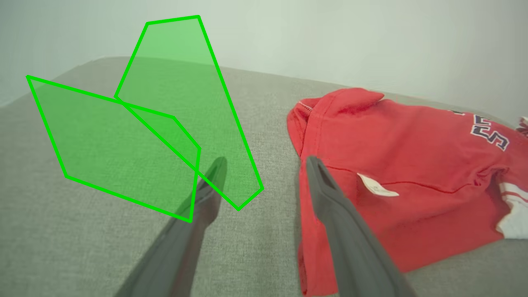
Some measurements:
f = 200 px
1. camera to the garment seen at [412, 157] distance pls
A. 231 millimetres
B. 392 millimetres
A. 231 millimetres
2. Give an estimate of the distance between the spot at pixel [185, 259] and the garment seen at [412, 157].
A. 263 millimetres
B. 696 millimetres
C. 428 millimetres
A. 263 millimetres
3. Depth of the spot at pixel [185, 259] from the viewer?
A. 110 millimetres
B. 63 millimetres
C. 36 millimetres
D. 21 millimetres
B. 63 millimetres
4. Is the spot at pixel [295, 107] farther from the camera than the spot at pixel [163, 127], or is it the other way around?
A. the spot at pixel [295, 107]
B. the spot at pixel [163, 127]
A. the spot at pixel [295, 107]
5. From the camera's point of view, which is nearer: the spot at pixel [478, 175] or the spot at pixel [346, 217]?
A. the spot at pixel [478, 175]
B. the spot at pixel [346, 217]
B. the spot at pixel [346, 217]
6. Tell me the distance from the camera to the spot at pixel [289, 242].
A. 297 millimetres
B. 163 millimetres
B. 163 millimetres
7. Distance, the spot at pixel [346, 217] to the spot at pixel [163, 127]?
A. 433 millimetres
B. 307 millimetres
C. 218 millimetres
C. 218 millimetres
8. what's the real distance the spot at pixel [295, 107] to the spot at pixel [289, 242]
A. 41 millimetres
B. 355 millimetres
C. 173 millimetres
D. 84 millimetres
C. 173 millimetres
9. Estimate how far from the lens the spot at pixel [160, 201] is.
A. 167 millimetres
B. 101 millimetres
A. 167 millimetres
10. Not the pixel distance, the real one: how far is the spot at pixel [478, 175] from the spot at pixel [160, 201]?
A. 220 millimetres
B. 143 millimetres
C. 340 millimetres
C. 340 millimetres
